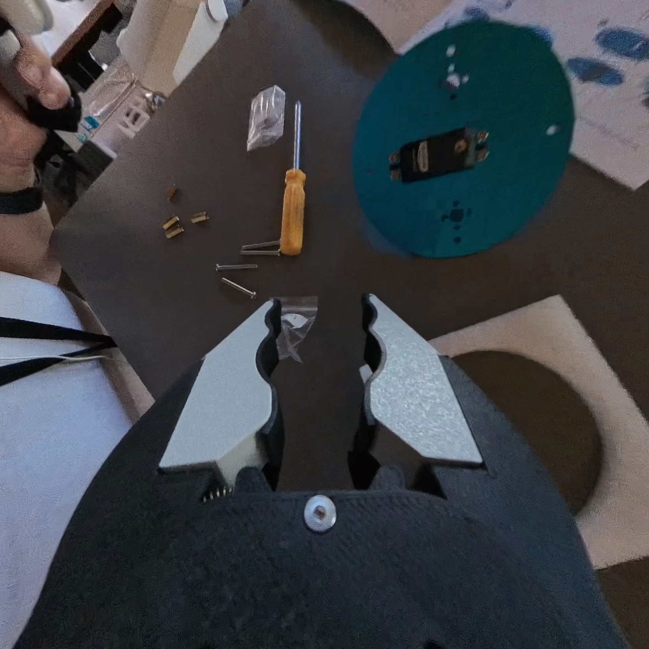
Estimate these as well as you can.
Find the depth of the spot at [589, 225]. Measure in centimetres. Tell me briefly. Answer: From where the picture was taken, the spot at [589, 225] is about 16.3 centimetres away.
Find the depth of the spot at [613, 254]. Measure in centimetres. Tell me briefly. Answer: From where the picture was taken, the spot at [613, 254] is about 15.6 centimetres away.
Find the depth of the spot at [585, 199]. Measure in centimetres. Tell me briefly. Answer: From where the picture was taken, the spot at [585, 199] is about 16.7 centimetres away.
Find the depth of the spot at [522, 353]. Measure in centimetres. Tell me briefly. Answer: From where the picture was taken, the spot at [522, 353] is about 15.5 centimetres away.
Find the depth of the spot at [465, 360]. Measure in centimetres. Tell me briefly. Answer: From where the picture was taken, the spot at [465, 360] is about 16.3 centimetres away.
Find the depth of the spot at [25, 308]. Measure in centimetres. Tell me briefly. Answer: From where the picture was taken, the spot at [25, 308] is about 22.7 centimetres away.
